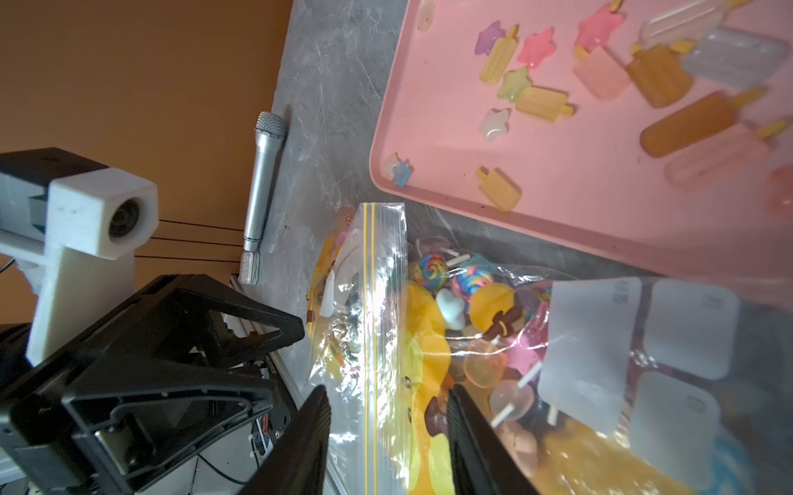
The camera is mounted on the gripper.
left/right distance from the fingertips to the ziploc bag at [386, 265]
Left by 0.2 cm.

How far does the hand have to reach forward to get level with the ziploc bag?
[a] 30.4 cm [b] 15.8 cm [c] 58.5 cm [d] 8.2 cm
d

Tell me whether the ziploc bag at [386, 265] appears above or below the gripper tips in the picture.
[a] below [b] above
b

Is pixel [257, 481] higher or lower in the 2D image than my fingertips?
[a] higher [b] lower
b

